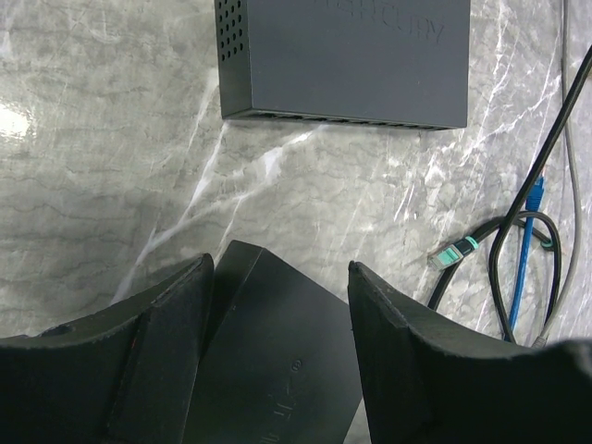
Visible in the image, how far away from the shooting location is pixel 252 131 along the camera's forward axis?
16.3 centimetres

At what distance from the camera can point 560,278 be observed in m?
0.419

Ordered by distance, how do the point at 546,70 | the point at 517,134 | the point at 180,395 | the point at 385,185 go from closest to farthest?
1. the point at 180,395
2. the point at 385,185
3. the point at 517,134
4. the point at 546,70

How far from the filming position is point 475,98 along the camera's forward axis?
281mm

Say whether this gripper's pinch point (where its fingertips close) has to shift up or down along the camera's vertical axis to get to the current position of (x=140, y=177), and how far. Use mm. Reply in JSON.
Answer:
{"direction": "up", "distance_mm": 35}

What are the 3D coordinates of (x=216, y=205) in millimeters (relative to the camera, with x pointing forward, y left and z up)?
(155, 33, 8)

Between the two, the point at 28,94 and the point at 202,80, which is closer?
the point at 28,94

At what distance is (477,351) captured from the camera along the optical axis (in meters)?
0.060

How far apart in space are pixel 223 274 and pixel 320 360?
6.1cm

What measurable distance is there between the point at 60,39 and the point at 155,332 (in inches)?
3.95

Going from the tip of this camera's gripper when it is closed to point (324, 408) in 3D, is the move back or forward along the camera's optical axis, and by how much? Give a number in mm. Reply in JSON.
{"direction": "forward", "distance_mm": 19}

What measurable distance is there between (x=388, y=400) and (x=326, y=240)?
0.116 metres

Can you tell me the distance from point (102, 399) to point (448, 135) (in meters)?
0.262

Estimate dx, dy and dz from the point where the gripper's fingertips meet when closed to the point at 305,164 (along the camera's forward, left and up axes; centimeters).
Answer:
(3.4, -1.1, 4.8)

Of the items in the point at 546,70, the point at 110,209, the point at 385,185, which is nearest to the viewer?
the point at 110,209

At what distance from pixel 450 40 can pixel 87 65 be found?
18.9 centimetres

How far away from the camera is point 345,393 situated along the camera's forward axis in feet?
0.582

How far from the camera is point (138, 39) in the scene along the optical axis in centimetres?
13.0

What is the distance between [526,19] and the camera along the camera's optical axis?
0.324m

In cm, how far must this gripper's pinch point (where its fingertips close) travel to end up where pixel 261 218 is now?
3.0

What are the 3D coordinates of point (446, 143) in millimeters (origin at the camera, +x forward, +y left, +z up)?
(260, -109, 58)

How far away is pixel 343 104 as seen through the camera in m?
0.161

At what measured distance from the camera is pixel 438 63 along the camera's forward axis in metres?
0.203

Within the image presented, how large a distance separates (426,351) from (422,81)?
17.2cm

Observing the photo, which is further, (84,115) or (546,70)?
(546,70)

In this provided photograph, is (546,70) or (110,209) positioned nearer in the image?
(110,209)

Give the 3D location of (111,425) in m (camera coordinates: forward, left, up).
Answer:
(0.072, 0.037, -0.040)
